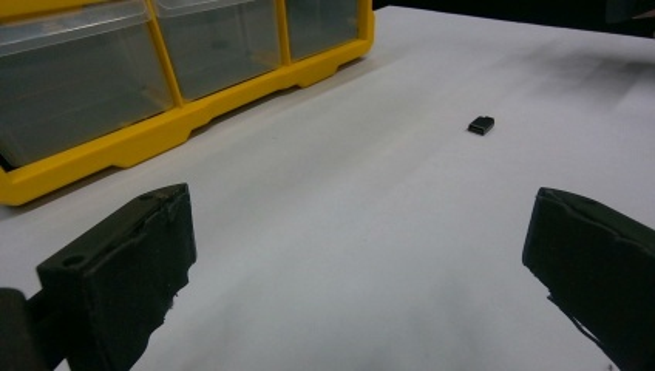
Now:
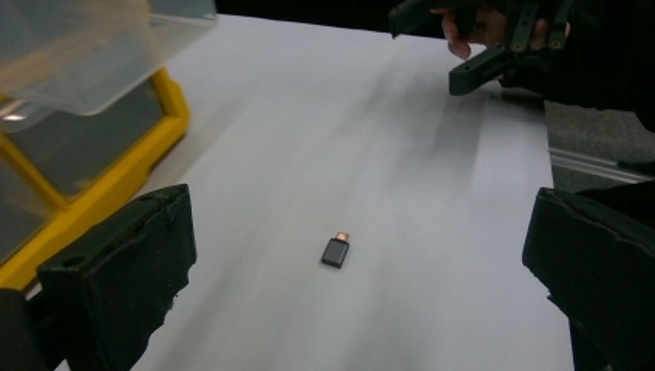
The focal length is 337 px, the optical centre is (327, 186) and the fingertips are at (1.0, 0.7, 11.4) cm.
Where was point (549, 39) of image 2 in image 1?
out of view
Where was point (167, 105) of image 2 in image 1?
[361, 30]
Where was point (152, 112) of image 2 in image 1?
[350, 30]
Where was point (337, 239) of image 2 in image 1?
[484, 117]
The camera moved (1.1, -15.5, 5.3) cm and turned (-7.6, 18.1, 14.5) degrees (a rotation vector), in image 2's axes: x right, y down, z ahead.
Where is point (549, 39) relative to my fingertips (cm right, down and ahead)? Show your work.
In image 1: out of view, so can't triangulate
Estimated depth ~ 23.0 cm
Right of the camera ~ 15.3 cm
Down from the camera ~ -10.1 cm
From the fingertips = (right, down, depth) - fingertips = (15.3, -10.1, 23.0) - (1.0, 0.7, 11.4) = (14.3, -10.8, 11.6) cm
Between the fingers? no
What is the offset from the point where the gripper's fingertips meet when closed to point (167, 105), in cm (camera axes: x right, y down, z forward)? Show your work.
In image 1: (361, 30)
Lens distortion: small
With the camera's turn undone = (361, 30) rotated by (7.6, -18.1, -14.5) degrees = (201, -25)
Parallax in y = -25 - 105 = -130 px
Pixels from centre = -25 - 186 = -211 px
Depth = (focal length * move down - pixels from centre * move ahead) / parallax = (337 * (-15.5) - (-211) * 5.3) / (-130) = (-5223.5 - (-1118.3)) / (-130) = -4105.2 / (-130) = 31.6 cm
Right of the camera = (x - centre x) * depth / focal length = (167 - 327) * 31.6 / 337 = -15.0 cm
Down from the camera = (y - centre y) * depth / focal length = (105 - 186) * 31.6 / 337 = -7.6 cm
From the fingertips = (right, down, depth) - fingertips = (-15.0, -7.6, 31.6) - (1.0, 0.7, 11.4) = (-16.0, -8.3, 20.2) cm
Between the fingers? no
